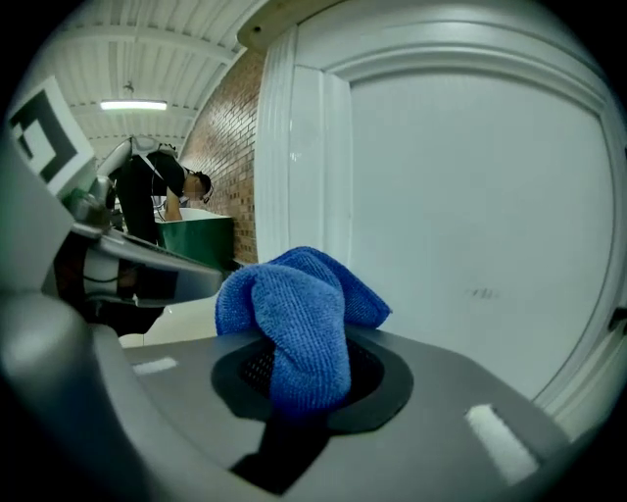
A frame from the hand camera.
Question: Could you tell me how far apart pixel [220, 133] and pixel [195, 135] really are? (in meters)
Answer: 1.526 m

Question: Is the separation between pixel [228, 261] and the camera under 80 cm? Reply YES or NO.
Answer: NO

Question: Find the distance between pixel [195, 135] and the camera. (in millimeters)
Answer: That's 1770 mm.

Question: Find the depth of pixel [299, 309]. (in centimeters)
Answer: The camera is 6.4 cm from pixel [299, 309].

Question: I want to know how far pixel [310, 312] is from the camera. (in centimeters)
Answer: Maybe 6.3 cm.

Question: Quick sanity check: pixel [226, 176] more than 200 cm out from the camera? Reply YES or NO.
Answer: NO

